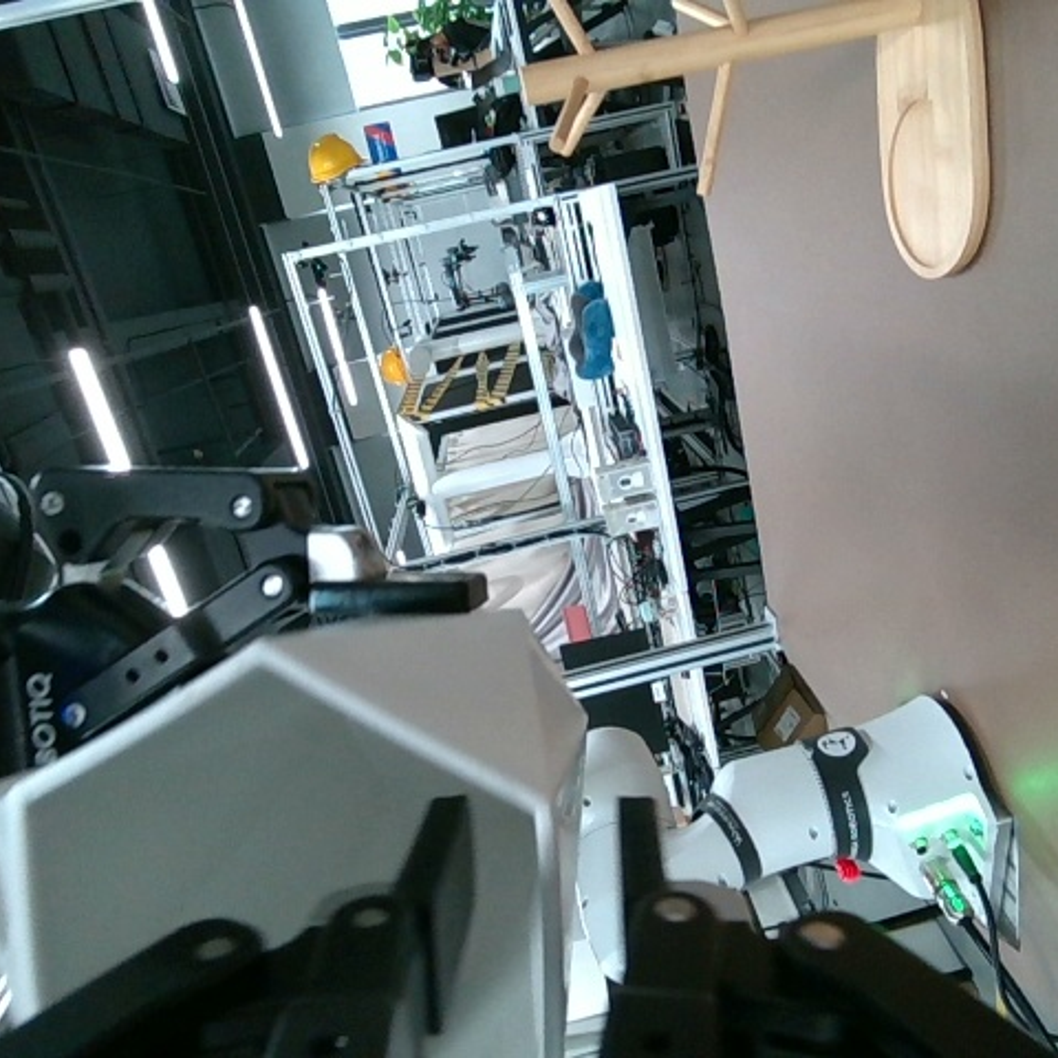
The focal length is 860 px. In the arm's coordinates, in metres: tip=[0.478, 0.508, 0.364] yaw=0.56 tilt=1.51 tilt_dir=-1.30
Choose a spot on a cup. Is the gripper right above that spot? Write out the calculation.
Cup: pixel (285, 818)
Spot straight below the gripper: (540, 842)
Gap right in the image ~ -0.015 m
Gap up in the image ~ -0.002 m
Image right, in the arm's axes = (cos(yaw), sin(yaw)) = (cos(0.56), sin(0.56)) = (0.847, 0.531)
Image up, in the arm's axes = (-sin(yaw), cos(yaw)) = (-0.531, 0.847)
Move = gap right * image right + gap up * image up = -0.015 * (0.847, 0.531) + (-0.002) * (-0.531, 0.847) = (-0.012, -0.010) m
Target = tip + move = (0.478, 0.508) + (-0.012, -0.010) = (0.466, 0.498) m
Distance to move = sqrt((-0.012)**2 + (-0.010)**2) = 0.016 m
Lined up (within 0.02 m)? 0.016 < 0.02, so yes
